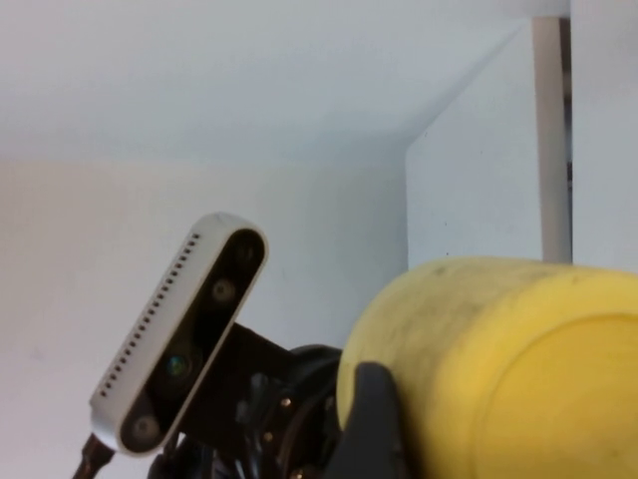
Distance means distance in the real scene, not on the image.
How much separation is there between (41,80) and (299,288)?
0.578m

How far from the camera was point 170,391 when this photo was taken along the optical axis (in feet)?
0.673

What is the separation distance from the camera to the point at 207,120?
3.285 feet

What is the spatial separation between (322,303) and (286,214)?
0.630 ft

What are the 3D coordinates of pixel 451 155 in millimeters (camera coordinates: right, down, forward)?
(214, -155, 967)

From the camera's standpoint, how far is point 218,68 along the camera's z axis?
2.716ft

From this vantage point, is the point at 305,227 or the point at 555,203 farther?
the point at 305,227

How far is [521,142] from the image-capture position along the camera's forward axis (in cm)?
74.1

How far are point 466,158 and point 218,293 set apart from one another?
0.756 m

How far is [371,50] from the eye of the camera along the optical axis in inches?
31.16

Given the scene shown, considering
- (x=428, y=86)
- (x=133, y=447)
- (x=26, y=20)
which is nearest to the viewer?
(x=133, y=447)

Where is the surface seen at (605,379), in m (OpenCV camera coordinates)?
(0.049, 0.021, 0.103)

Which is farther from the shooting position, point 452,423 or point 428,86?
point 428,86

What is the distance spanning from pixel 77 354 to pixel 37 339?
72 mm

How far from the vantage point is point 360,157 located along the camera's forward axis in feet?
3.966

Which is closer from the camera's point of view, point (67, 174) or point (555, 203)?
point (555, 203)

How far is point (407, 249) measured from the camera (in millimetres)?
1247

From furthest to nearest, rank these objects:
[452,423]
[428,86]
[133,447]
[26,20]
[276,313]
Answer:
1. [276,313]
2. [428,86]
3. [26,20]
4. [133,447]
5. [452,423]

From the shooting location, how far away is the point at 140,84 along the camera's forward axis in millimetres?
865

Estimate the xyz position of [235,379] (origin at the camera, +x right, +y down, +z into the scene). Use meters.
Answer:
(-0.030, 0.047, 0.225)

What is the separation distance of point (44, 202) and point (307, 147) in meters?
0.487

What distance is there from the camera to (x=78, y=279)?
1.097m

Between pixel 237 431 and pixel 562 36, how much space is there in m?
0.677
